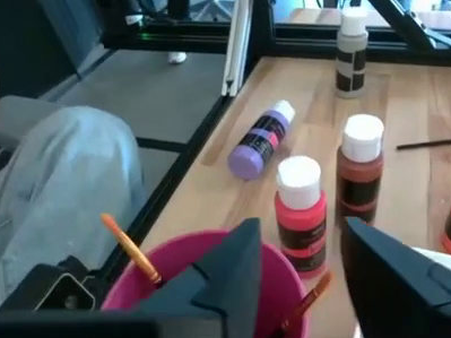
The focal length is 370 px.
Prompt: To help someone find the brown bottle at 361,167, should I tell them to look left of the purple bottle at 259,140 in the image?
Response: No

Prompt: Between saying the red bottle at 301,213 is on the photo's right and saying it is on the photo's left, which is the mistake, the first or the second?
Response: The second

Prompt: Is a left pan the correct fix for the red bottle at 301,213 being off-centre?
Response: No

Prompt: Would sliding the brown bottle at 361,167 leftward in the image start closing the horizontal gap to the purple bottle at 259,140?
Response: Yes

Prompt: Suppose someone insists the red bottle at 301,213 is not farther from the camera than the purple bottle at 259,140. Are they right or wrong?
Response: Right

